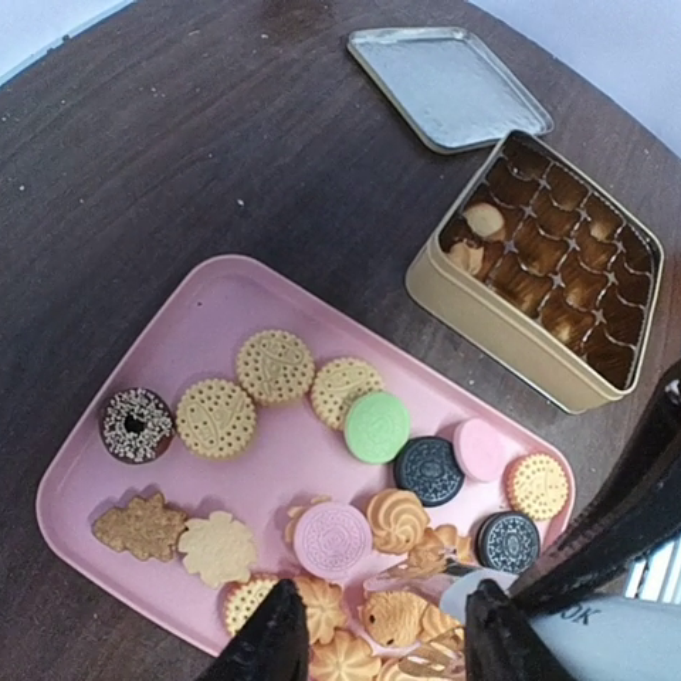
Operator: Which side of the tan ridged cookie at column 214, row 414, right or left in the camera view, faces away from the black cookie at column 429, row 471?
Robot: left
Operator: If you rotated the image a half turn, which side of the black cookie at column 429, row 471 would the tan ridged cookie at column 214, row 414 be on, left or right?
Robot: right
